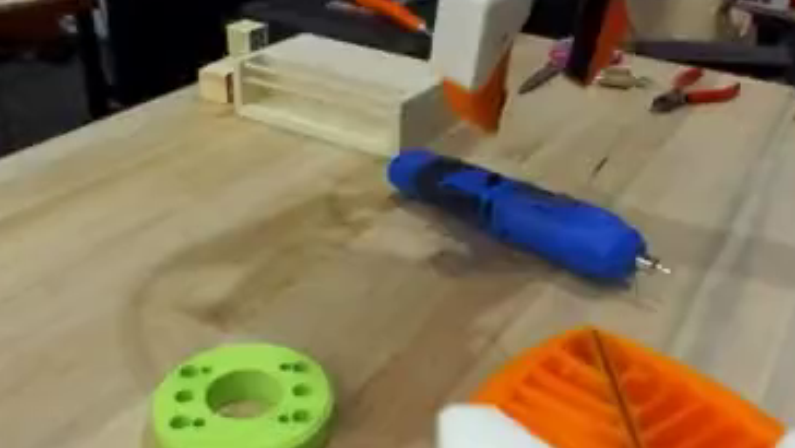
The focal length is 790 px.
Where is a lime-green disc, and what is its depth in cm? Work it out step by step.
Position in the image: (245, 398)
Edge pixels: (153, 414), (330, 414)
Size in pixels = 330 - 153 = 177 px
Physical size ≈ 8.4 cm
Distance = focal length * physical size / size in pixels = 790 * 8.4 / 177 = 37.5 cm
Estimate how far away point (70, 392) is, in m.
0.421
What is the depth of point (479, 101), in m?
0.453
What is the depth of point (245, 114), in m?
0.752
